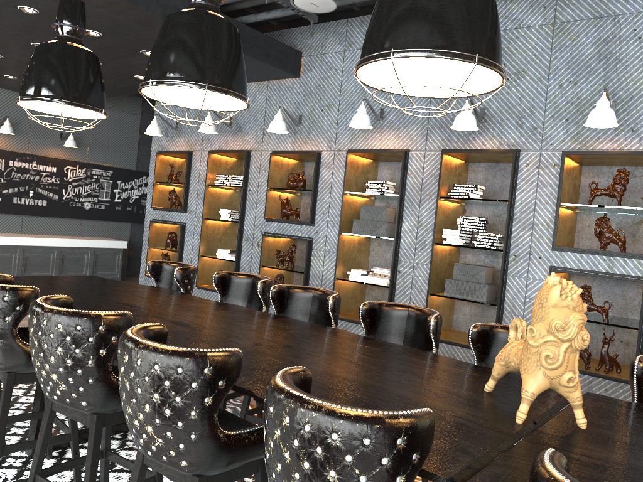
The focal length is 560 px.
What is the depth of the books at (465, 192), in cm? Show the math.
Opposite edges: (448, 192), (483, 192)
True size: about 33.6 cm
Size in the image = 483 - 448 = 35 px
Depth = focal length * true size / size in the image = 560 * 33.6 / 35 = 537.6 cm
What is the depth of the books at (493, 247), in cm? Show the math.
Opposite edges: (473, 244), (503, 247)
True size: about 28.4 cm
Size in the image = sqrt((503 - 473)^2 + (247 - 244)^2) = 30 px
Depth = focal length * true size / size in the image = 560 * 28.4 / 30 = 530.1 cm
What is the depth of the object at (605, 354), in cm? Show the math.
Opposite edges: (614, 330), (606, 373)
True size: about 36.1 cm
Size in the image = sqrt((614 - 606)^2 + (373 - 330)^2) = 44 px
Depth = focal length * true size / size in the image = 560 * 36.1 / 44 = 459.5 cm
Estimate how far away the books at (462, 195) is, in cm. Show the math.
Opposite edges: (448, 194), (480, 195)
True size: about 31.1 cm
Size in the image = sqrt((480 - 448)^2 + (195 - 194)^2) = 32 px
Depth = focal length * true size / size in the image = 560 * 31.1 / 32 = 544.2 cm
